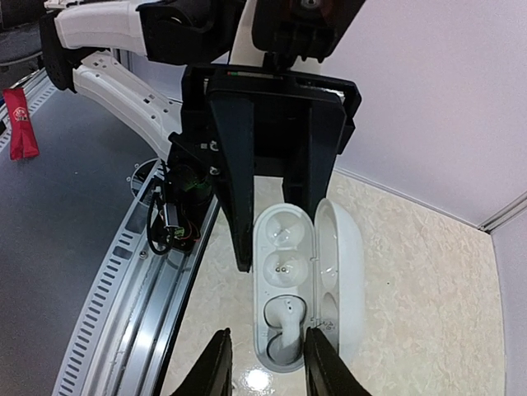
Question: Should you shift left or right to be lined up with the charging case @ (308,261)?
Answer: right

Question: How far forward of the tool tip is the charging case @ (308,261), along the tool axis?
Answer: 2.0 cm

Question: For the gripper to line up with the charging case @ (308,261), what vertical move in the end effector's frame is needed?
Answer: up 2.2 cm

